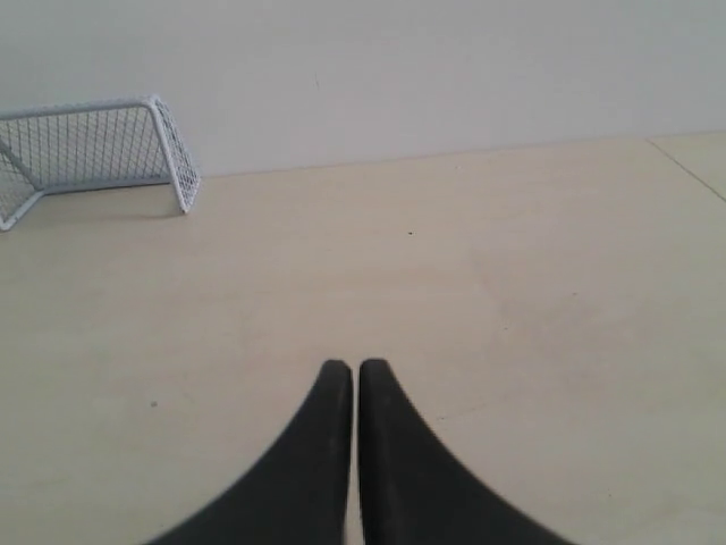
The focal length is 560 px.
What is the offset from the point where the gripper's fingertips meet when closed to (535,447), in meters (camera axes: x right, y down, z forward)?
(0.103, 0.084, 0.208)

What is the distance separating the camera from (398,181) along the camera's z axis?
636mm

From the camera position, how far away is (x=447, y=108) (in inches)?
25.48

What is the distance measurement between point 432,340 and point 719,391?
0.597 feet

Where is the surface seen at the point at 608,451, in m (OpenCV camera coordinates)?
(0.142, 0.116, 0.323)

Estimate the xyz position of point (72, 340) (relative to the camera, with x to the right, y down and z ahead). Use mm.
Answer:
(-228, 72, 445)

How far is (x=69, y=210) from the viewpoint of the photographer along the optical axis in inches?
25.23

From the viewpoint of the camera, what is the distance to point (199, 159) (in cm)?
67.3

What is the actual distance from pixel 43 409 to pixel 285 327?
0.173m

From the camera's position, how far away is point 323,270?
1.629 ft

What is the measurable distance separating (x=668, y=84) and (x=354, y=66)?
14.04 inches

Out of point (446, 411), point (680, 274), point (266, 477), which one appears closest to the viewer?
point (266, 477)

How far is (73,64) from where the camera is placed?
606 millimetres

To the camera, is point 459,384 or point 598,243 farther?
point 598,243

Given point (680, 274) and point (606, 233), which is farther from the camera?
point (606, 233)

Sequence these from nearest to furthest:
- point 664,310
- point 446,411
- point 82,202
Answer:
point 446,411 < point 664,310 < point 82,202

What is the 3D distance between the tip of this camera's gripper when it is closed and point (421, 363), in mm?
279

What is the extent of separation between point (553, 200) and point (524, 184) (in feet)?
0.142

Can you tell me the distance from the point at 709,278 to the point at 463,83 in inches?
12.67

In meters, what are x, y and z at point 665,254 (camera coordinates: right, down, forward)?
(0.257, 0.005, 0.476)

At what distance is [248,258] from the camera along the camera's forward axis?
52.5 cm

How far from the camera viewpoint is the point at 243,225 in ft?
1.902

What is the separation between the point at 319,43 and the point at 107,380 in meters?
0.395

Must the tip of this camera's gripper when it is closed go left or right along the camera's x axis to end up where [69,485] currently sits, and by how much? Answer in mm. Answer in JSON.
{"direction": "left", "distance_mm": 172}

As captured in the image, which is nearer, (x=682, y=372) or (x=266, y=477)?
(x=266, y=477)

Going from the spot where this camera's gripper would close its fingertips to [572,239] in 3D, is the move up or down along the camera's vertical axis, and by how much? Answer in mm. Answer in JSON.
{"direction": "up", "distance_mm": 41}

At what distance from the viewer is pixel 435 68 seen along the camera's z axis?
620 mm
